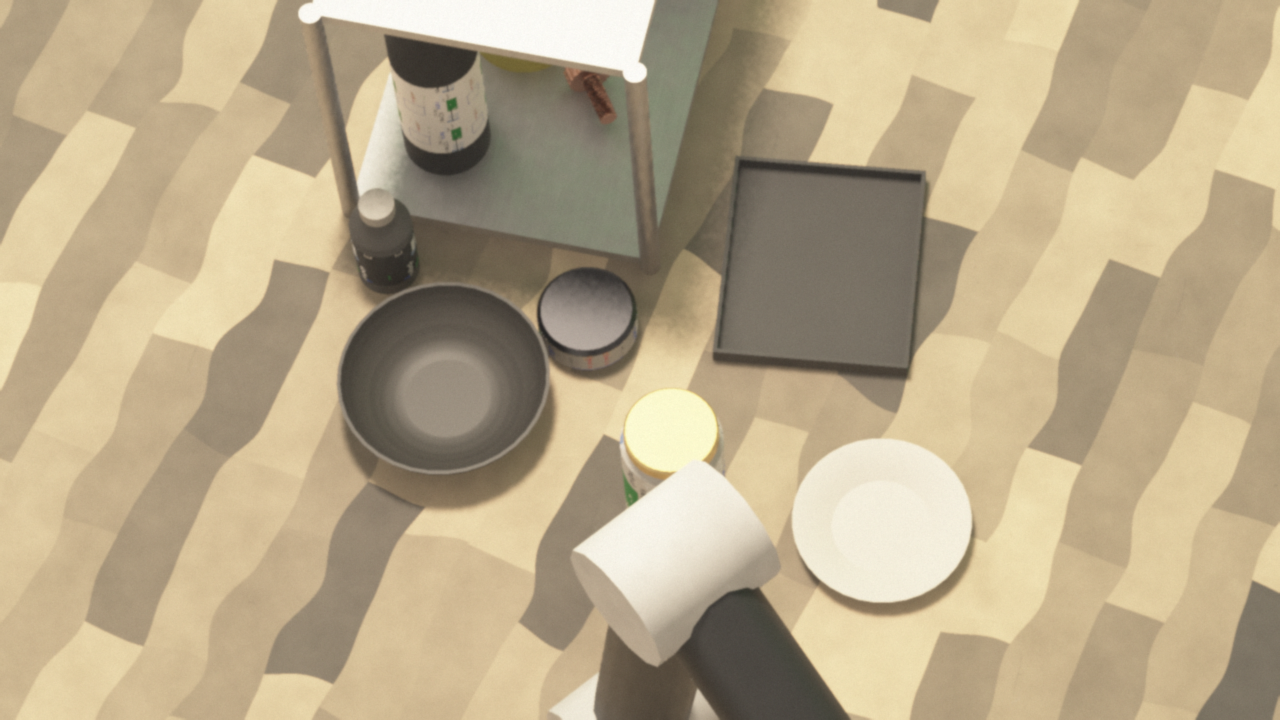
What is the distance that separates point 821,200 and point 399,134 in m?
0.37

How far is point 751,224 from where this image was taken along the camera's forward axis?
3.54 meters

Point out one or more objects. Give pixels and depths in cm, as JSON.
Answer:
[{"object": "plate", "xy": [881, 520], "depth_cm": 340.9}, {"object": "bolt", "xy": [593, 91], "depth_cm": 356.4}]

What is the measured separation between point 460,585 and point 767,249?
1.315 feet

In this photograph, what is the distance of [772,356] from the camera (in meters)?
3.47

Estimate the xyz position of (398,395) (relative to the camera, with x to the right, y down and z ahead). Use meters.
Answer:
(-0.204, 0.030, 3.478)

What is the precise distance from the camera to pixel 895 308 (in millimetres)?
3497

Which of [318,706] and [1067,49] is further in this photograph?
[1067,49]

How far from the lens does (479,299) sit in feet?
11.42

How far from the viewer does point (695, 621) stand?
2795mm

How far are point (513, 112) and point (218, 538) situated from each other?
1.523 feet

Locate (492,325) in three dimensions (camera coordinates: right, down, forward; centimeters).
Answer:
(-12.5, -2.9, 348.6)

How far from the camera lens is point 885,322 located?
11.454ft

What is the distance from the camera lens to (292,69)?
11.905ft

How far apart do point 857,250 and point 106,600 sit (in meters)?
0.70

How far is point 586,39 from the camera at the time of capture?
10.658 ft
